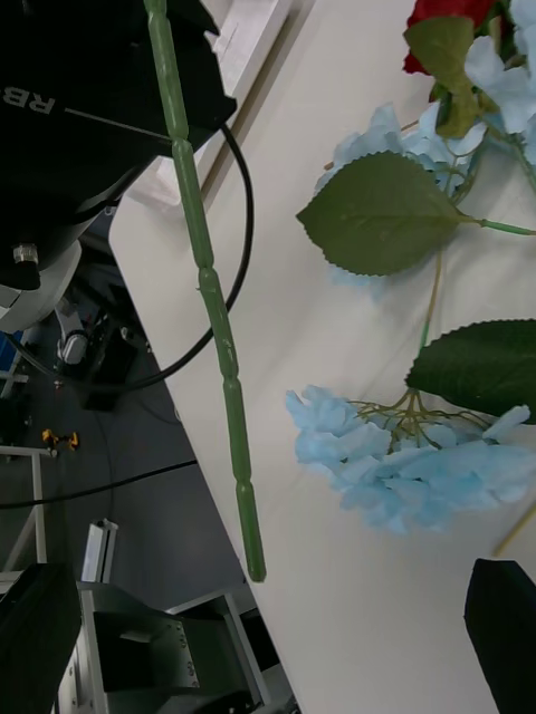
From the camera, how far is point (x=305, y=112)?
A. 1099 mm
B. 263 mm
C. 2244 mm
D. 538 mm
D. 538 mm
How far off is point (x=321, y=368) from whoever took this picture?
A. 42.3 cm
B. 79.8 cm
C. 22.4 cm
A. 42.3 cm
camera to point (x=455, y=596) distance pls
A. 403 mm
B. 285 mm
B. 285 mm
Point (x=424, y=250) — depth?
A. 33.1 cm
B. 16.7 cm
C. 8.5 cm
A. 33.1 cm
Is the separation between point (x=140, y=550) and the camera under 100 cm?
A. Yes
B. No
B. No
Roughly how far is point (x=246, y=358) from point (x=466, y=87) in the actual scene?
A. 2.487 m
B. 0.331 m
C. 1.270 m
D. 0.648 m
B. 0.331 m
